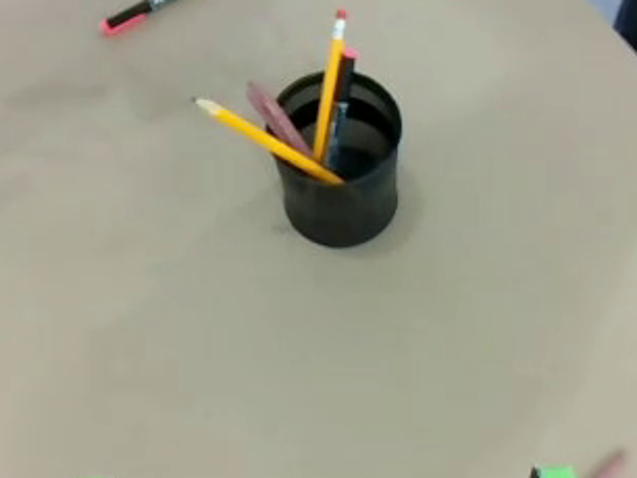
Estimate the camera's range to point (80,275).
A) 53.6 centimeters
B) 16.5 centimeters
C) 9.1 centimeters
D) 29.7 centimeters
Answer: A
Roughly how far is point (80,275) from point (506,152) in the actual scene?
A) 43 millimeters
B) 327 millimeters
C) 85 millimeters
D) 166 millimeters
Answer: B
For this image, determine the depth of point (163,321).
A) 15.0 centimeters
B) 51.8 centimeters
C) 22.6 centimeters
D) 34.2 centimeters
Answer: B
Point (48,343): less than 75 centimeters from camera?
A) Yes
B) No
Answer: A
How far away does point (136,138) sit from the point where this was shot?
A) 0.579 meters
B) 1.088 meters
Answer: A
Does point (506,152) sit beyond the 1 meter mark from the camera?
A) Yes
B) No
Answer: B
